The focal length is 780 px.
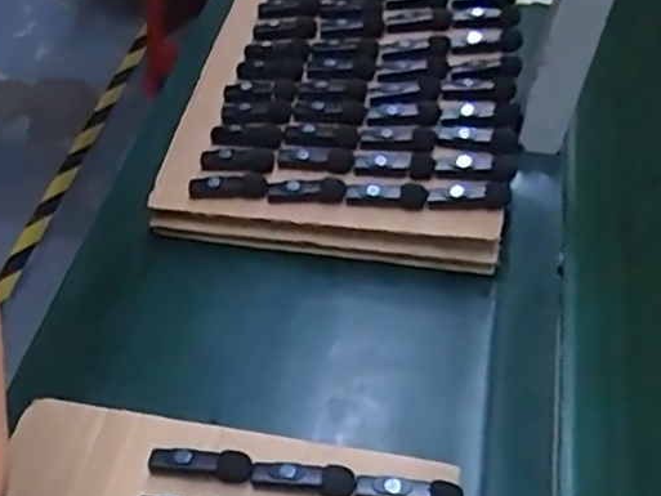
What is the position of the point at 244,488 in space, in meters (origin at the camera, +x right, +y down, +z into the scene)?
(-0.054, 0.151, 0.479)

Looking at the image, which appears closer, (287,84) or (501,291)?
(501,291)

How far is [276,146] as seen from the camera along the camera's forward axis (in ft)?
2.273

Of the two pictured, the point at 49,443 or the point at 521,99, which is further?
the point at 521,99

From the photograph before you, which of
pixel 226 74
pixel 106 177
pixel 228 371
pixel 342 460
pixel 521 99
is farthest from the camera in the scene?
pixel 106 177

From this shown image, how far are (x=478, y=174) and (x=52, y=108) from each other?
155.5 centimetres

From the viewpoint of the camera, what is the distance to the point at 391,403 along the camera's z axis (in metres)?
0.579

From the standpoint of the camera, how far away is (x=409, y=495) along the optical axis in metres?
0.466

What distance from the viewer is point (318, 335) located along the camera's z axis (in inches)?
24.26

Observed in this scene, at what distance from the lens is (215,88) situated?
0.970m

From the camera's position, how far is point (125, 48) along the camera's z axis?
2.051 metres

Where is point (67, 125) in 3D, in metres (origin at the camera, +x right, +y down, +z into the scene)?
(-0.655, -0.305, 1.929)

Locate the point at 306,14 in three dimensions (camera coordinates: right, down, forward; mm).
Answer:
(-26, -240, 822)

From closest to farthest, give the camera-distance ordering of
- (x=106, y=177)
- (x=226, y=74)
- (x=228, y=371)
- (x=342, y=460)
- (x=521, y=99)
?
(x=342, y=460), (x=228, y=371), (x=521, y=99), (x=226, y=74), (x=106, y=177)

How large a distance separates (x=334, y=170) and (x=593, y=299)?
0.247 meters

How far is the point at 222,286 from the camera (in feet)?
2.182

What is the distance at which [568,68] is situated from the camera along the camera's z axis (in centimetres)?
69.8

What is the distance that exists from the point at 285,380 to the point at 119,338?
6.17 inches

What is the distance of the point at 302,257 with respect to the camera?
0.673 metres

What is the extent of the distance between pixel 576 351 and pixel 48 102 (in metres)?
1.640

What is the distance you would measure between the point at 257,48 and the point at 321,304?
11.52 inches

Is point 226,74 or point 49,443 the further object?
point 226,74

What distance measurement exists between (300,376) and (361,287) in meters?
0.100
